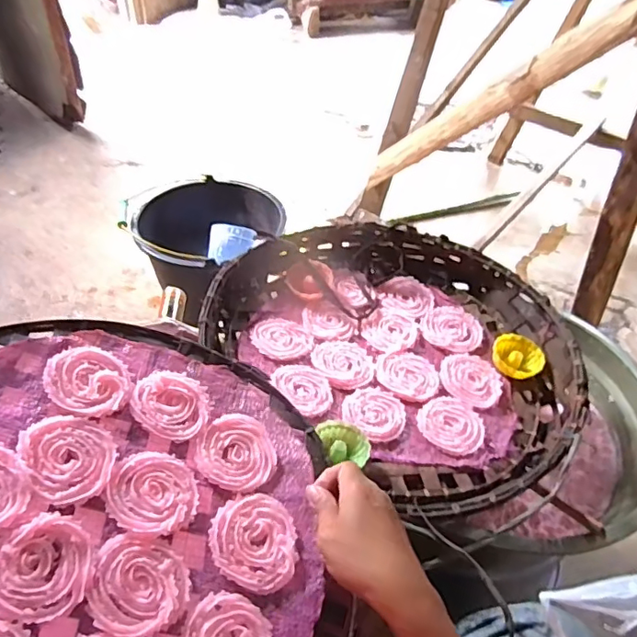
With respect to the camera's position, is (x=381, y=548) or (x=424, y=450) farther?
(x=424, y=450)

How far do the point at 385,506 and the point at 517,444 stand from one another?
28.2cm

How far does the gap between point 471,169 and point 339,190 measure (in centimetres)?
43.7

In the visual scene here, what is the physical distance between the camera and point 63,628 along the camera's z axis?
311 mm

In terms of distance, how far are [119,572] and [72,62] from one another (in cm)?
181.7

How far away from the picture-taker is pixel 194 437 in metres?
0.46

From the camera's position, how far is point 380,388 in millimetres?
638

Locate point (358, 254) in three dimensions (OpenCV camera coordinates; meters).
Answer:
(0.053, -0.086, 0.791)

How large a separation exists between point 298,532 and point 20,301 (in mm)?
1136

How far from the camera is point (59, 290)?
1.29 metres

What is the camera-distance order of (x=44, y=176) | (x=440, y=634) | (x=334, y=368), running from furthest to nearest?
(x=44, y=176) → (x=334, y=368) → (x=440, y=634)

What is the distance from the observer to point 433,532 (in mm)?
481

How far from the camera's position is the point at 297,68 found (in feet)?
8.15

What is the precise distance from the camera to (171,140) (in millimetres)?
1929

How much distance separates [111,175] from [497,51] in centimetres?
124.3

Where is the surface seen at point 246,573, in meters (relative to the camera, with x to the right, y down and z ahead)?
(-0.057, 0.202, 0.389)

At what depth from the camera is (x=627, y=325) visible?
4.414 ft

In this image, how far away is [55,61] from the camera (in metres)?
1.74

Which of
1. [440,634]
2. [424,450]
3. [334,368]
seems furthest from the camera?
[334,368]

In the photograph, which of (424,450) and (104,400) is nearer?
(104,400)

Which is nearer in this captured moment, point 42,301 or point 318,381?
point 318,381

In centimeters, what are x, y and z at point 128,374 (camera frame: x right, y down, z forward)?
(-17.6, 5.2, 46.7)

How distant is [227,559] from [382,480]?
21.4 cm
